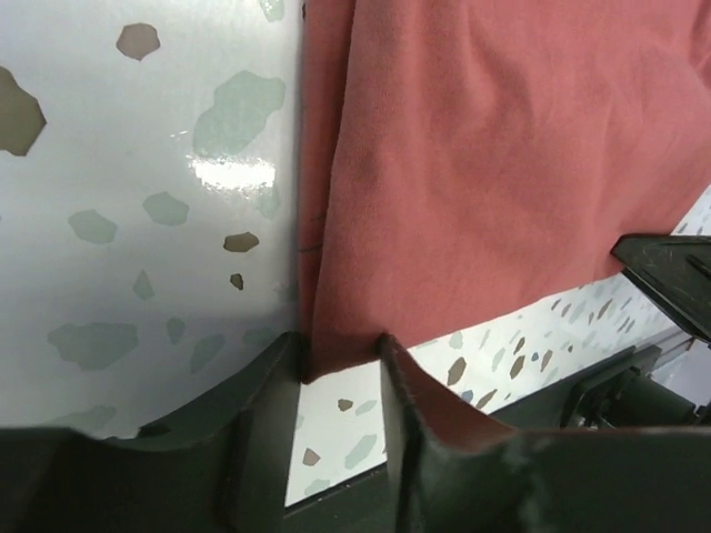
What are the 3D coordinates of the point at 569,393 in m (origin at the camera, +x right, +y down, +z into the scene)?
(0.181, 0.108, 0.376)

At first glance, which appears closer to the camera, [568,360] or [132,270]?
[132,270]

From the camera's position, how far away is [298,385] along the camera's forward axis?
0.095m

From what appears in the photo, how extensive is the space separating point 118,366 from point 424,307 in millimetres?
103

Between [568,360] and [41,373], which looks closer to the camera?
[41,373]

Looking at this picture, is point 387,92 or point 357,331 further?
point 357,331

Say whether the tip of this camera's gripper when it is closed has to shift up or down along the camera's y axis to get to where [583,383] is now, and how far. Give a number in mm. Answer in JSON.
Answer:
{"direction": "down", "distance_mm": 75}

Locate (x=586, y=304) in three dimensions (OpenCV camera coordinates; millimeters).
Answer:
(162, 25, 311)

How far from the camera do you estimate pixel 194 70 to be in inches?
3.81

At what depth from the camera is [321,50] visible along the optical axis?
0.110m

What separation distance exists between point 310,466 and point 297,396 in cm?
1.7

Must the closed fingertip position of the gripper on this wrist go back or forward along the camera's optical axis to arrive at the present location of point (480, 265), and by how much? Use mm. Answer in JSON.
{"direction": "forward", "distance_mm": 25}

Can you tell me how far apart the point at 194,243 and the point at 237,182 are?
0.020 metres

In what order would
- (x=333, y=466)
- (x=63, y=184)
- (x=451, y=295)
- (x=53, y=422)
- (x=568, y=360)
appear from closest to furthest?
1. (x=63, y=184)
2. (x=53, y=422)
3. (x=451, y=295)
4. (x=333, y=466)
5. (x=568, y=360)

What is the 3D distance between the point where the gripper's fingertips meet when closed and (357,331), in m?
0.007

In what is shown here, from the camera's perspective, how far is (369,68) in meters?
0.112

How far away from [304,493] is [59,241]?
0.076 metres

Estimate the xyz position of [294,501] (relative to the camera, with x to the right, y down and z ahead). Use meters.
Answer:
(-0.011, 0.039, 0.072)

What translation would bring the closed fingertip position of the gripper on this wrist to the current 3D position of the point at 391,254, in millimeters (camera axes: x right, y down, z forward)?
(18, -29, -5)

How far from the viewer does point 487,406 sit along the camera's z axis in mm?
282

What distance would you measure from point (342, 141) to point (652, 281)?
0.686ft

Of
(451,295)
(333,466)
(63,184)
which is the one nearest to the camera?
(63,184)

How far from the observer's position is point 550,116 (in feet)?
0.497

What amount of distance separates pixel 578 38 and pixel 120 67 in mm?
150

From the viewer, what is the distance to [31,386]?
105mm

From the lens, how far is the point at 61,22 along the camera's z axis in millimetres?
80

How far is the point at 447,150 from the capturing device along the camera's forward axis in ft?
0.469
